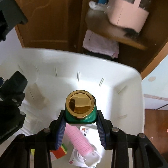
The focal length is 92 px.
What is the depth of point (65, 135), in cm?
17.3
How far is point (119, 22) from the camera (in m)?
0.309
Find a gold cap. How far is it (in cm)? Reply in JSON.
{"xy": [80, 110], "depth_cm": 9.0}
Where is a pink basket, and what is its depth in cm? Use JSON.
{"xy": [127, 16], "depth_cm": 26.6}
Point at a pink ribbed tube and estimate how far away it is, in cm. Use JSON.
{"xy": [80, 139], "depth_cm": 13.3}
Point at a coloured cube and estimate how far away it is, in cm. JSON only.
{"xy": [60, 151], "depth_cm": 11.5}
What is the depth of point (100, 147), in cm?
16.5
